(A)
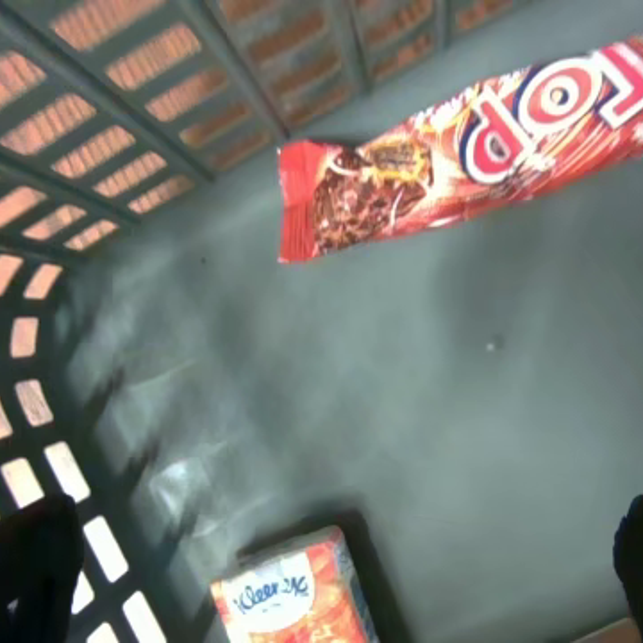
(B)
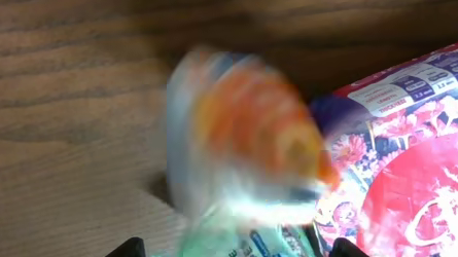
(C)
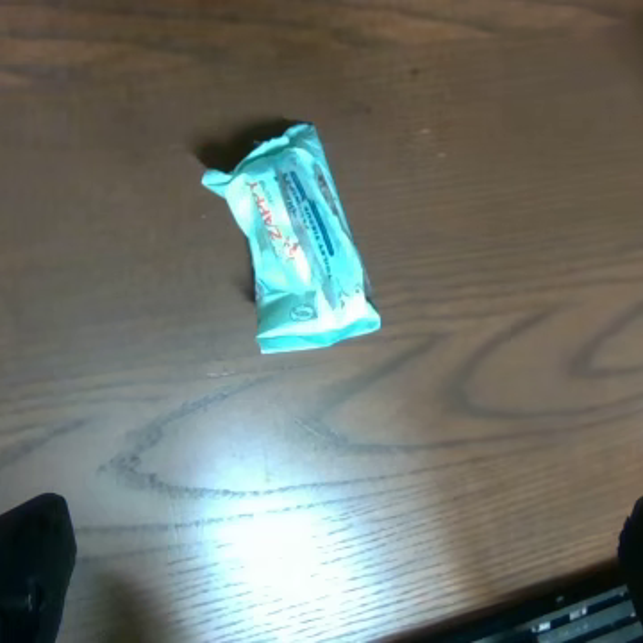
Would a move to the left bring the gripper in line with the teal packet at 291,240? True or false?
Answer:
true
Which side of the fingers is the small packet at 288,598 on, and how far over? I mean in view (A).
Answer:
Around 2.1 centimeters to the left.
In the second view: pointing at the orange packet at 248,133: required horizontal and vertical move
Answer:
Move 0.7 centimeters to the right and 1.0 centimeters up.
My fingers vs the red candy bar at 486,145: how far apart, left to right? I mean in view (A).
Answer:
Best guess: 5.6 centimeters to the right.
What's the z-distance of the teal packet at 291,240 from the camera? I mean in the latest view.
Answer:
30.4 centimeters.
